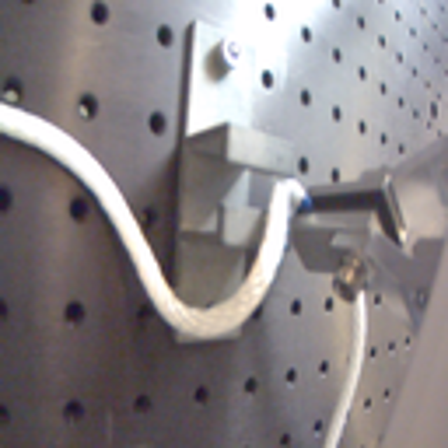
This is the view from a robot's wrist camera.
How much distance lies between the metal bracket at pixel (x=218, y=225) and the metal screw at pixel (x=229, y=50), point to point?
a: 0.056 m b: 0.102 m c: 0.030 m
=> a
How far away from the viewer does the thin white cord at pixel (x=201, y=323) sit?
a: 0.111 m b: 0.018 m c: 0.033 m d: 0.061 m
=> a
